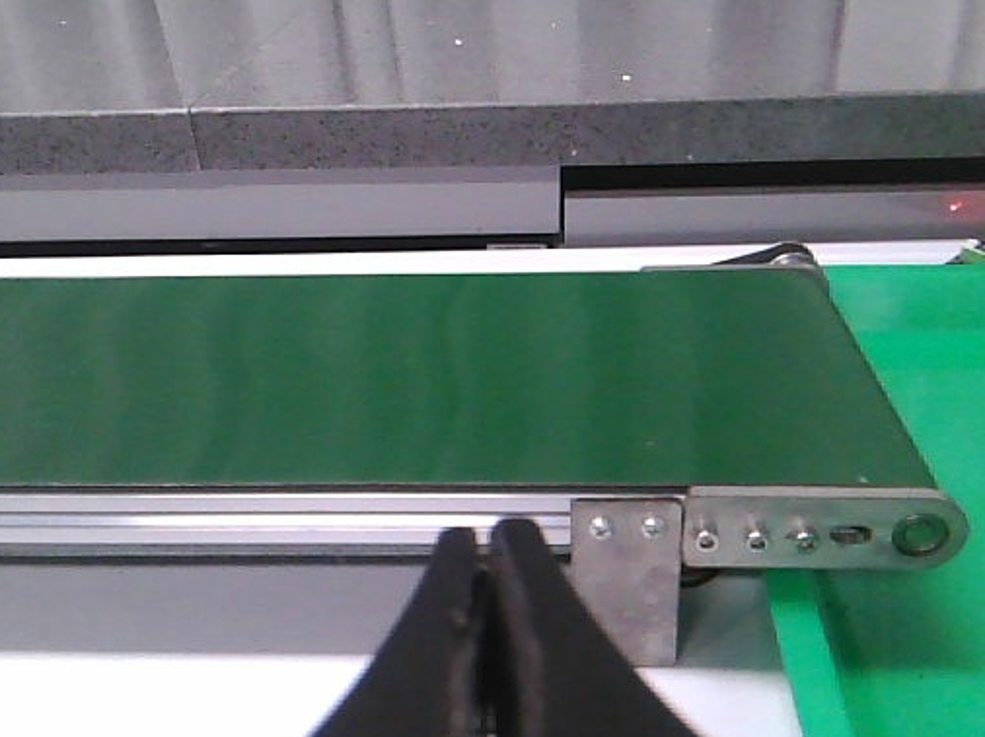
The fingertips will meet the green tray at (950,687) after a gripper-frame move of 5.6in to the right, 5.4in down and 5.8in forward.
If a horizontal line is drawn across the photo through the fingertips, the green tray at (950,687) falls below it.
